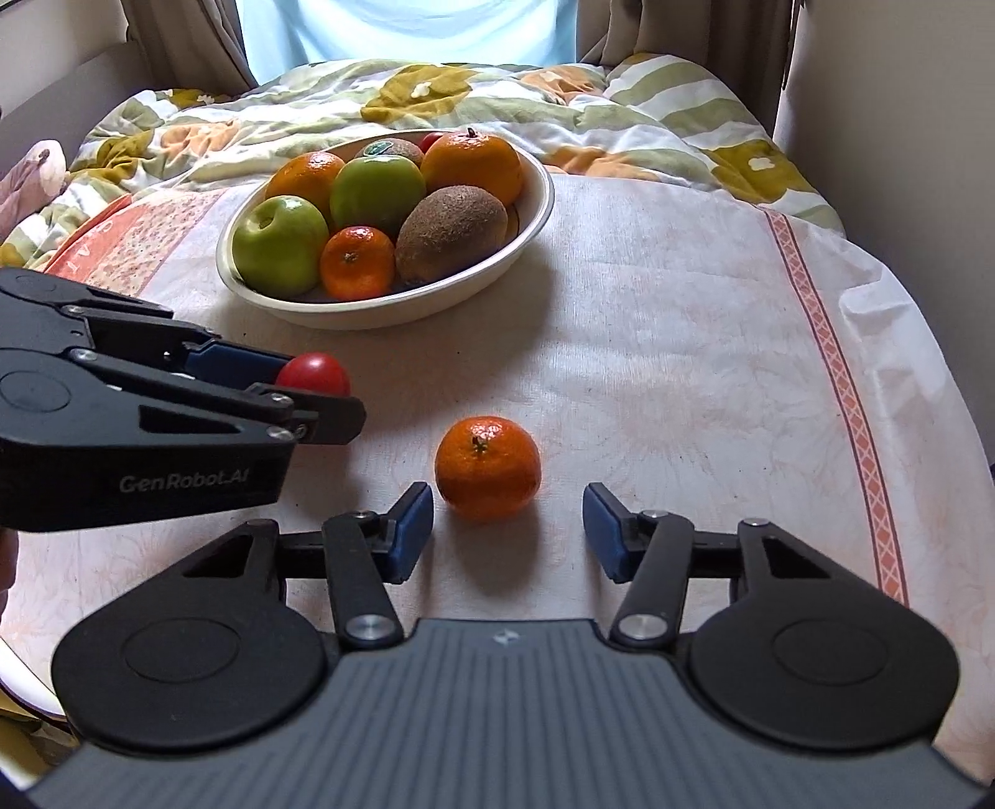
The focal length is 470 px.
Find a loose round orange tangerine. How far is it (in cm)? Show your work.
Pixel: (487, 468)
Edge pixels: (434, 472), (540, 464)
Size in pixels = sqrt((540 - 434)**2 + (472 - 464)**2) = 106 px
Physical size ~ 3.6 cm
Depth = focal length * physical size / size in pixels = 470 * 3.6 / 106 = 16.0 cm
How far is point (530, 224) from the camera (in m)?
0.242
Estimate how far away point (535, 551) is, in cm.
15.9
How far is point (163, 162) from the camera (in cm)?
79.2
